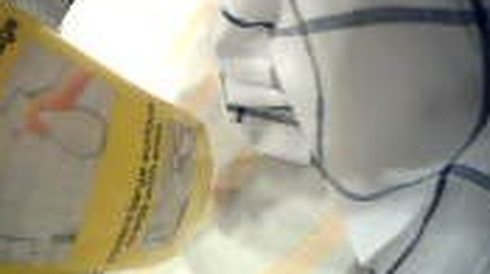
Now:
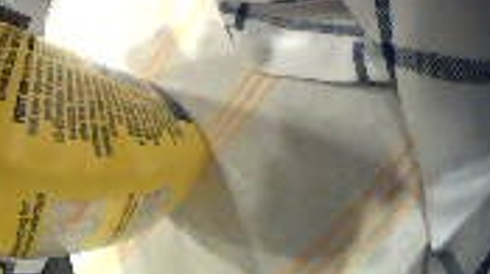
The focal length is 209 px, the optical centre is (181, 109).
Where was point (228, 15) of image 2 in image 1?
[232, 112]
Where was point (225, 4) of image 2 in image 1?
[230, 105]
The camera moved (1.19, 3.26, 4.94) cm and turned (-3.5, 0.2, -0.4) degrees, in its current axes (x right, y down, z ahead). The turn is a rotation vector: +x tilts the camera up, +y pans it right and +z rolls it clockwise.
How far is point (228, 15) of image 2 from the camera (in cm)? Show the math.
In image 1: (232, 112)
Lens distortion: too large to triangulate
Depth by eye ≈ 8.2 cm
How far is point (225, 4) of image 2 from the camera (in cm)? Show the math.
In image 1: (230, 105)
Lens distortion: too large to triangulate
Depth by eye ≈ 8.1 cm
